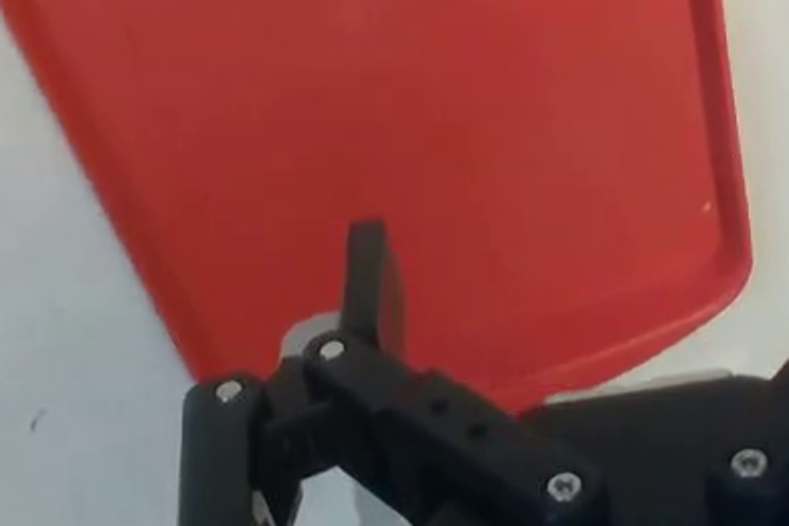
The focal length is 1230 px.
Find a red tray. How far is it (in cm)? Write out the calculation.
Position in the image: (468, 53)
Opposite edges: (69, 134), (735, 134)
Apparent size = 735 - 69 = 666 px
True size: about 26.7 cm
Depth = focal length * true size / apparent size = 1230 * 26.7 / 666 = 49.3 cm
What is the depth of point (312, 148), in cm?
50.7
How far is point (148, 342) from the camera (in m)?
0.568
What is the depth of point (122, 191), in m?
0.511
